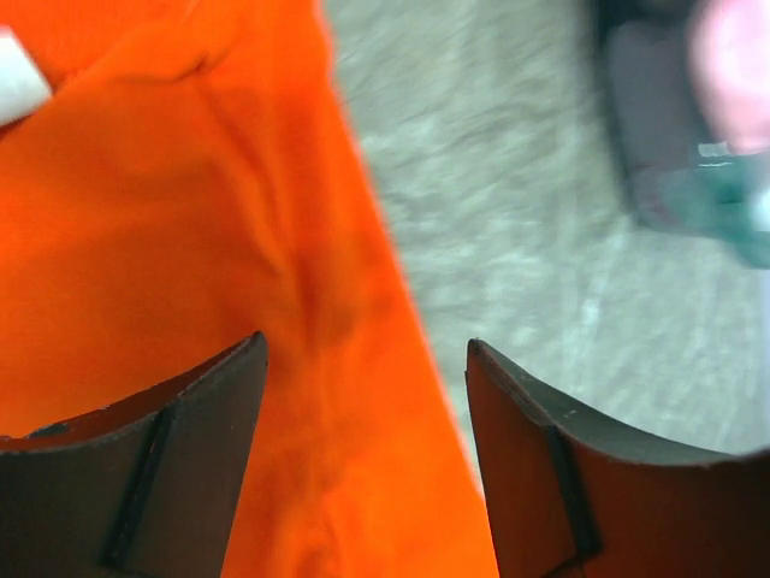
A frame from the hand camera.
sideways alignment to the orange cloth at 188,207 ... Left: 61 mm
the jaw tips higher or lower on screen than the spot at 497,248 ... Lower
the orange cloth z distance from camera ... 159 mm
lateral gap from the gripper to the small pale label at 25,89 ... Left: 95 mm
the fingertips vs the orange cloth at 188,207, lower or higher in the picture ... Lower
